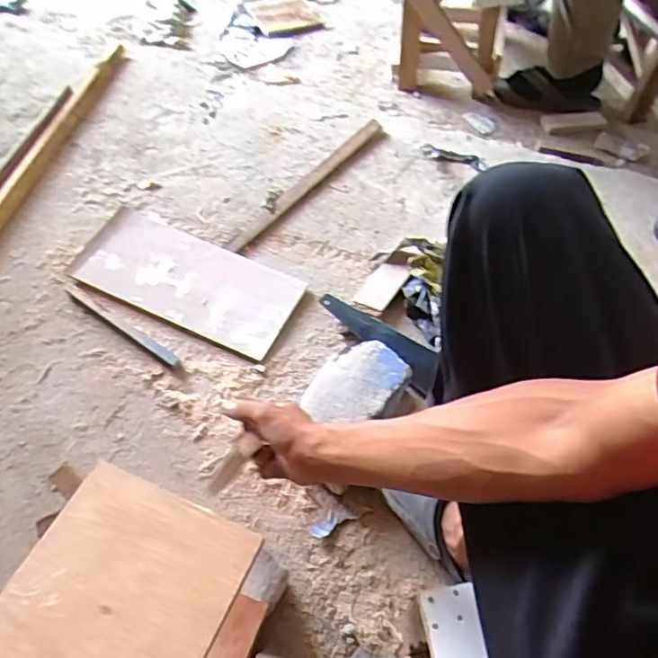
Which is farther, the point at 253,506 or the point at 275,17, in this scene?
the point at 275,17

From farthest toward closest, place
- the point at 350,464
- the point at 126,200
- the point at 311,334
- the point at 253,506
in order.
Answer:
the point at 126,200 > the point at 311,334 > the point at 253,506 > the point at 350,464

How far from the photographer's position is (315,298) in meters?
0.972

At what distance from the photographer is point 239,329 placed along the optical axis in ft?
3.051

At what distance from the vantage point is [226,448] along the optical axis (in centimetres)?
81.9

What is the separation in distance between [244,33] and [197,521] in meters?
1.381

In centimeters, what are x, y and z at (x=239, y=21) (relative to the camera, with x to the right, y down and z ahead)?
(-24.3, -83.7, 150.6)

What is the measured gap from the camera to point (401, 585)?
0.721m

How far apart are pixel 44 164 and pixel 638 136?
1.391 m

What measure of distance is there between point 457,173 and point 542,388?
2.942 ft

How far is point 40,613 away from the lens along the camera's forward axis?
391mm

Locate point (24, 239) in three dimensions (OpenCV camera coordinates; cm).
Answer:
(-57.6, -16.9, 104.8)

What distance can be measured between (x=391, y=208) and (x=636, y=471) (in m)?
0.875

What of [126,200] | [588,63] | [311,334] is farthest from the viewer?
[588,63]

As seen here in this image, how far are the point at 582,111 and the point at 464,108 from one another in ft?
0.975

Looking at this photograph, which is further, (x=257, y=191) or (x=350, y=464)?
(x=257, y=191)

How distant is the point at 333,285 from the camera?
100.0 centimetres

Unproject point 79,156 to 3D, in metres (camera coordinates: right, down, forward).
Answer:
(-0.522, -0.361, 1.160)

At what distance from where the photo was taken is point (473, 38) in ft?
4.825

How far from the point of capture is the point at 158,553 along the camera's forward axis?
41.5cm

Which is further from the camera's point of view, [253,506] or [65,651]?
[253,506]

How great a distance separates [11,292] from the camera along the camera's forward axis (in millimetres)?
974

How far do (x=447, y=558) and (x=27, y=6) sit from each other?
1.721 metres
